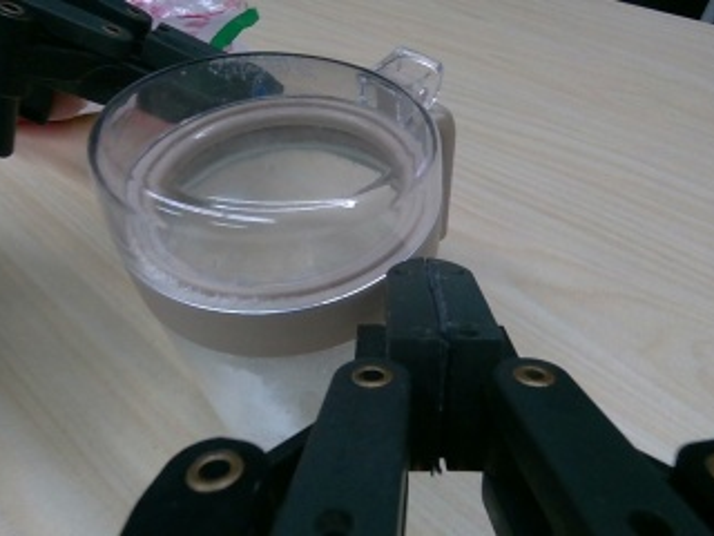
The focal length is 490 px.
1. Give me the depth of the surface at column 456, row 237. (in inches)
Approximately 9.2 inches.
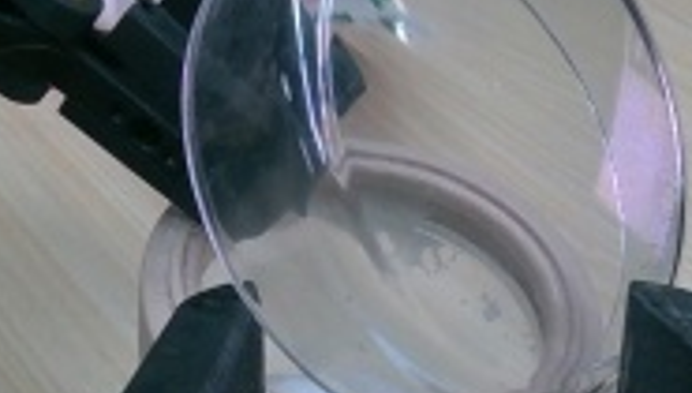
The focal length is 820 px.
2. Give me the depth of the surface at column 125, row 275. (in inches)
Approximately 10.1 inches.
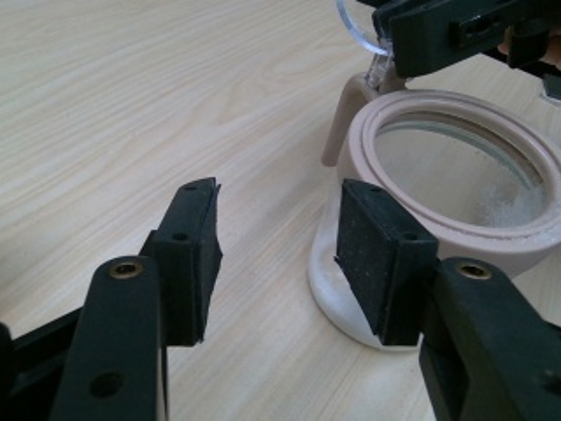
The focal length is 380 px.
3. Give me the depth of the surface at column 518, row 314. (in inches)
Approximately 2.5 inches.
